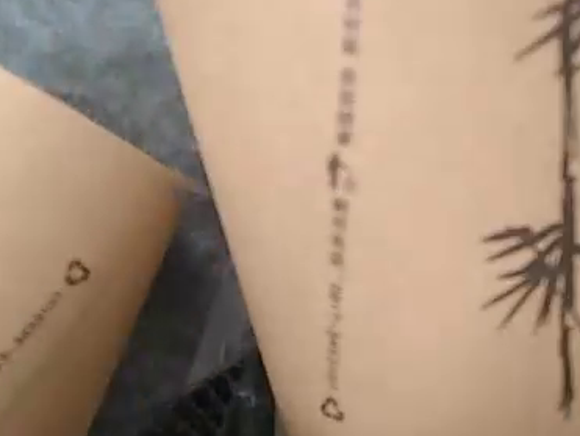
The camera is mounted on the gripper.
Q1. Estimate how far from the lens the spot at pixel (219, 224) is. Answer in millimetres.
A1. 146 mm

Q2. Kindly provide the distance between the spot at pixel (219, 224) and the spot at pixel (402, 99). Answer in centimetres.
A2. 7.6 cm

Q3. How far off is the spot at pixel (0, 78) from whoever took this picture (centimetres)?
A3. 9.7 cm

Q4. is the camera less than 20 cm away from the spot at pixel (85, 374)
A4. Yes

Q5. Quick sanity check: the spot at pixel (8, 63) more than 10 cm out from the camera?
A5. Yes

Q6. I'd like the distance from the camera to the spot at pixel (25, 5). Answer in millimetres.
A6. 147 mm

